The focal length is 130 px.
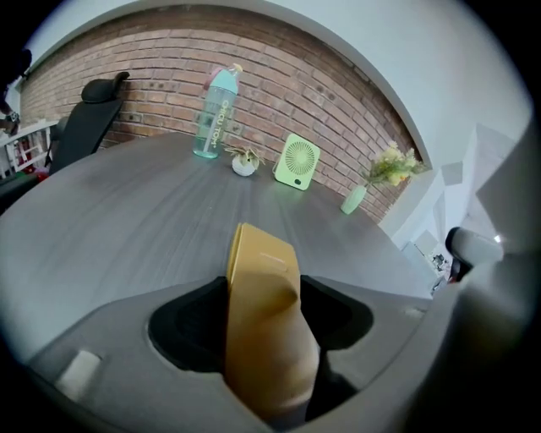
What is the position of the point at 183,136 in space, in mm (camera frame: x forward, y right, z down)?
(442, -367, -341)

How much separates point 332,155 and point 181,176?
0.728 meters

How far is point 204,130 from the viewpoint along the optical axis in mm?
285

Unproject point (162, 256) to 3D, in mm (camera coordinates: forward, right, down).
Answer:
(95, -98, 39)

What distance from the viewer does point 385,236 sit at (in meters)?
0.532

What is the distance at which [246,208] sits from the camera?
21.6cm

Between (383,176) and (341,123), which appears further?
(341,123)

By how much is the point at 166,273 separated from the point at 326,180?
0.821 meters

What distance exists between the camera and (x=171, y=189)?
169mm

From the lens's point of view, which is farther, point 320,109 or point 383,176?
point 320,109

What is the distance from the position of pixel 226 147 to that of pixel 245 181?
34.6 centimetres

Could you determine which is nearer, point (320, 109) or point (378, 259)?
point (378, 259)

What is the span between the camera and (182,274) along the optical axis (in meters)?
0.093

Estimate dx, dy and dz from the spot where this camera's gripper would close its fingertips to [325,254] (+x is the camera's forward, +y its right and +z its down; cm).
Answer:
(9.2, 9.0, 1.4)

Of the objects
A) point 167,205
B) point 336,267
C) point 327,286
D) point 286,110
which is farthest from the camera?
point 286,110

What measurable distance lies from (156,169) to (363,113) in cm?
93.2

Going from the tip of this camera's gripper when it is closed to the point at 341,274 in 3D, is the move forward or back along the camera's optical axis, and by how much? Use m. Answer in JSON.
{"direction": "forward", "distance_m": 0.066}

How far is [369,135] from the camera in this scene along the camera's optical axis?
569 mm

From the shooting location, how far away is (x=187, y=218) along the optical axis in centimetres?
14.3

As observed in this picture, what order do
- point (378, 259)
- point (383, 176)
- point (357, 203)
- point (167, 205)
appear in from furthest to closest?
point (357, 203), point (383, 176), point (378, 259), point (167, 205)

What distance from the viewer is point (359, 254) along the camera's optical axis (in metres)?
0.250

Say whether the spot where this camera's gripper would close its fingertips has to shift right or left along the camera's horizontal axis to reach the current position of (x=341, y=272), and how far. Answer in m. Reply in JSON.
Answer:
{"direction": "right", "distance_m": 0.111}

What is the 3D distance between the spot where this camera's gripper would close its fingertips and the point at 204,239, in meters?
0.087

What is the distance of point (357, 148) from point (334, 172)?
0.695 feet

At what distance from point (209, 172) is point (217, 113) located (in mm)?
165

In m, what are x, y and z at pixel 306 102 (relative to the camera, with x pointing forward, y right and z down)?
(0.472, 0.178, -0.529)

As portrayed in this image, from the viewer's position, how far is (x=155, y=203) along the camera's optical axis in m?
0.136
